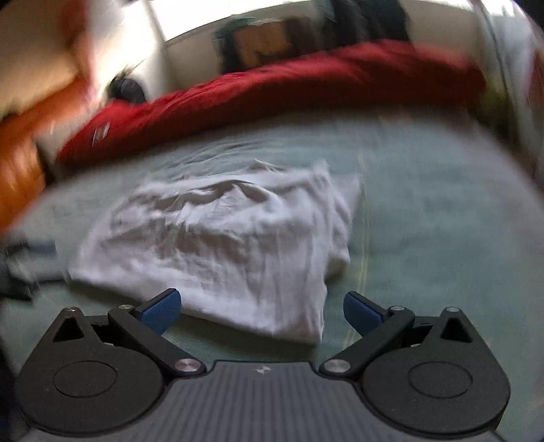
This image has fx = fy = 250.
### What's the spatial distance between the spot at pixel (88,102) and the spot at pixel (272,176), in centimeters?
179.4

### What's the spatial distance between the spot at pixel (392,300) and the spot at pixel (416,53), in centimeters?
67.7

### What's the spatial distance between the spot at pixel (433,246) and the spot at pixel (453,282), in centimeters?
4.9

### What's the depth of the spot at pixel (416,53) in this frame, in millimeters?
456

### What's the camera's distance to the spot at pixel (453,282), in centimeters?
18.8

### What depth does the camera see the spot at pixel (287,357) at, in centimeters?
18.9

